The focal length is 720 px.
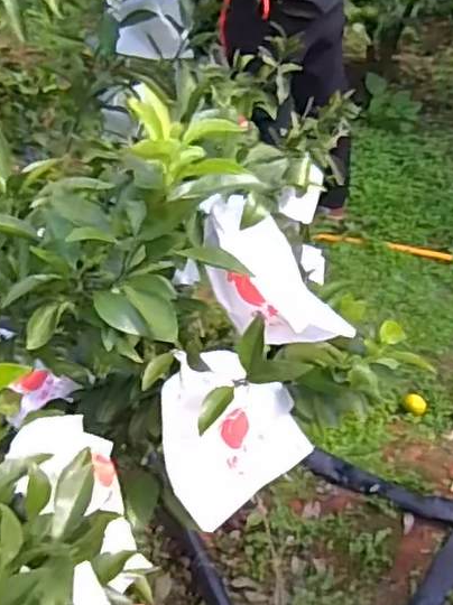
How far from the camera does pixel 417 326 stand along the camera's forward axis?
1.966 m

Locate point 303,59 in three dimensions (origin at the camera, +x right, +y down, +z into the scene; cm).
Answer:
(20.8, -65.6, 190.3)

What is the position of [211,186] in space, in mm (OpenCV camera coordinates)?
(-11, -86, 526)

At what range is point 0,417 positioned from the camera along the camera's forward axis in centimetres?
62.3

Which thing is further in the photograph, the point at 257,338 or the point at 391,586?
the point at 391,586

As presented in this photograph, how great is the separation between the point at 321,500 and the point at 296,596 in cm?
21.1

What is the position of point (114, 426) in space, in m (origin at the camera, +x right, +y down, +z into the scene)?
(-0.122, 0.135, 0.798)

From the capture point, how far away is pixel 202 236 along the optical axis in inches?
25.73

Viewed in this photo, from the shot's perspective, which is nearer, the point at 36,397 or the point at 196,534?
the point at 36,397

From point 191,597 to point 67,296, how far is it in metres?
1.061

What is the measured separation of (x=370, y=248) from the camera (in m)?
2.188

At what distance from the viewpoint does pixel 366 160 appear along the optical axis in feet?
8.117

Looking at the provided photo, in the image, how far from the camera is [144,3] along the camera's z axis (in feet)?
4.102

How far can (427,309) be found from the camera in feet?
6.613

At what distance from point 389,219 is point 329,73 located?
52.5cm

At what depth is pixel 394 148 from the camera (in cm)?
251.8

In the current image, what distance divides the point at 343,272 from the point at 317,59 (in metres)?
0.612

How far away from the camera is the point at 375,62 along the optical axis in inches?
107.28

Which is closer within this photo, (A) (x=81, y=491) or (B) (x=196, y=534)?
(A) (x=81, y=491)

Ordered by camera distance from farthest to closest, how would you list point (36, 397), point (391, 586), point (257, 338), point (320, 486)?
1. point (320, 486)
2. point (391, 586)
3. point (36, 397)
4. point (257, 338)

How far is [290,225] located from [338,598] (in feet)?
2.435

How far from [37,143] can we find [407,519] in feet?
3.413

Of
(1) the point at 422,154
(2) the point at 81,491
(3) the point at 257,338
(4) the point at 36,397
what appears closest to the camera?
(2) the point at 81,491
